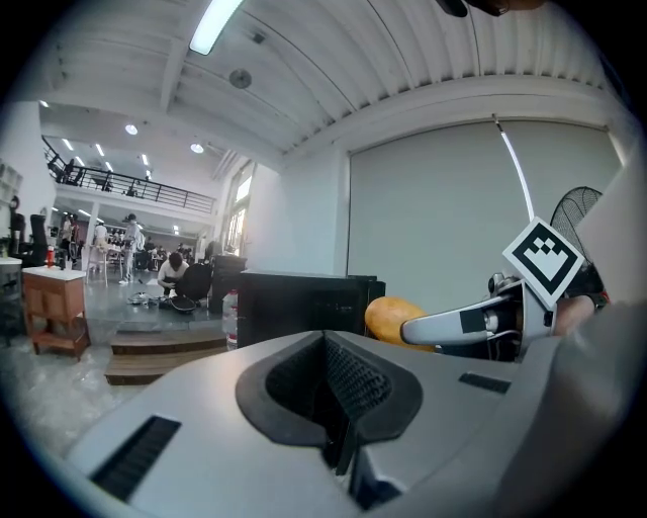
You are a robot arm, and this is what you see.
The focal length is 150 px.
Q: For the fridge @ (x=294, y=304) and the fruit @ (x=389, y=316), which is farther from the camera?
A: the fridge
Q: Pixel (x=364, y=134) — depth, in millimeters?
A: ~1634 millimeters
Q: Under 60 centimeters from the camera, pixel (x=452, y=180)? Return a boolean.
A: false
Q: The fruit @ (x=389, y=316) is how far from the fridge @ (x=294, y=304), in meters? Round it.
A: ~0.31 meters
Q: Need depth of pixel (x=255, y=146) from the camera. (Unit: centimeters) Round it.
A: ~204 centimeters
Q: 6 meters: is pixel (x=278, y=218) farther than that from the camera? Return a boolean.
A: false
